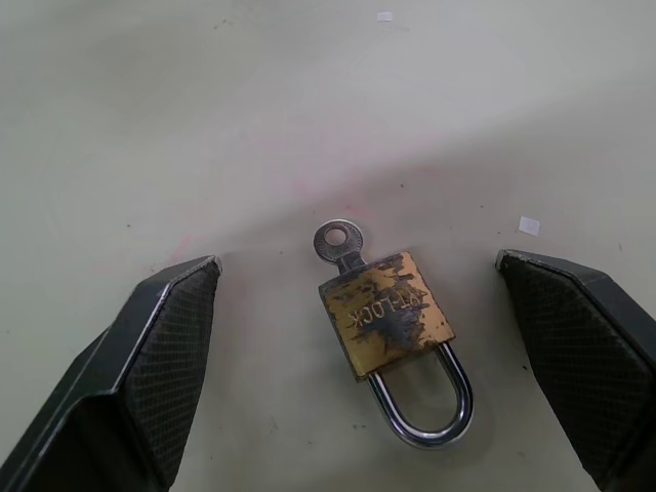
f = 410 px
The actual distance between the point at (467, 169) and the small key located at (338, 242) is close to 43 millimetres.
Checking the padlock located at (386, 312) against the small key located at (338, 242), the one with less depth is the padlock.
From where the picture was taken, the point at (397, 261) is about 93 millimetres away.
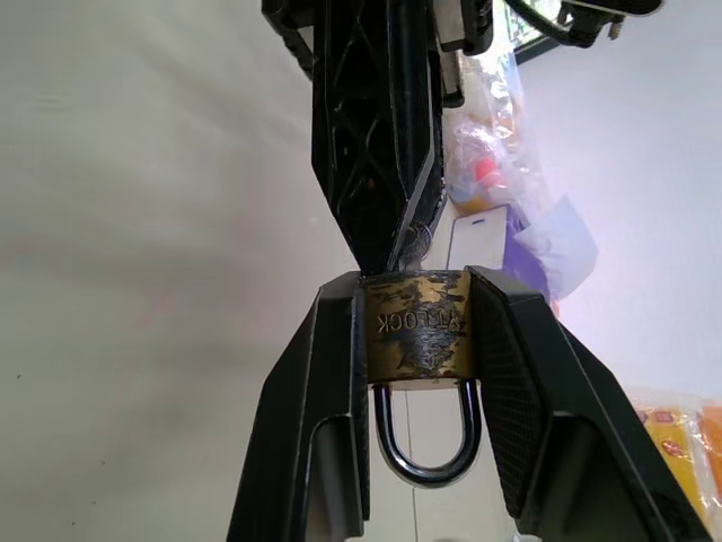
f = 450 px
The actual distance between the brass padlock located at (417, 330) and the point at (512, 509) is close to 34 millimetres.
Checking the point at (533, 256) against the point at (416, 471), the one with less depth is the point at (416, 471).
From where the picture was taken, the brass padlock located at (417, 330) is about 87 millimetres away.
